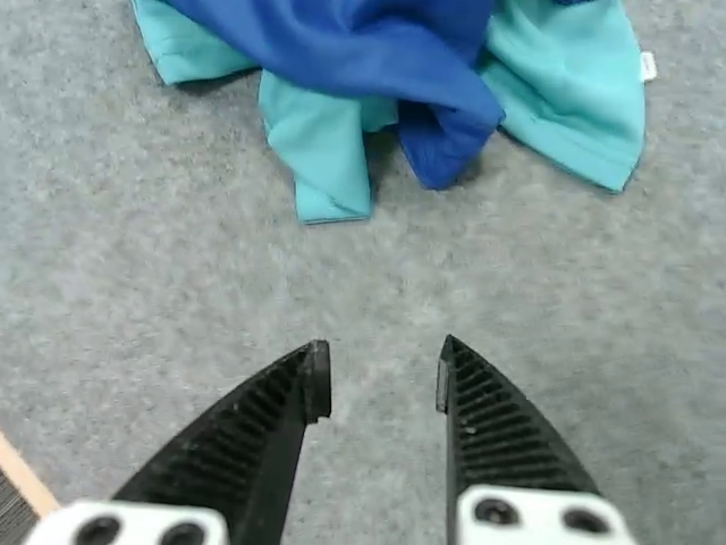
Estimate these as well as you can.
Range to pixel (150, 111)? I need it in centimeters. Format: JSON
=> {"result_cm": 26.2}
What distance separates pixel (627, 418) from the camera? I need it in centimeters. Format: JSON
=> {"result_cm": 24.1}
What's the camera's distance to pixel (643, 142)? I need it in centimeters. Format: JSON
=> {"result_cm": 25.8}
